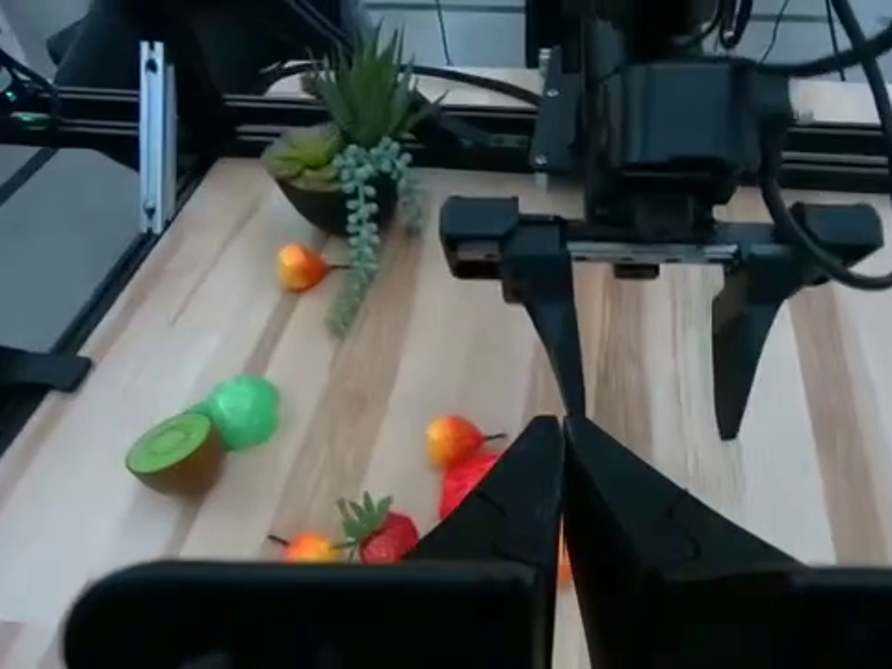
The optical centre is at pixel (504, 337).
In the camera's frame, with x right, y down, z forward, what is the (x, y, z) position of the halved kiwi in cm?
-18.0, 6.6, 32.8
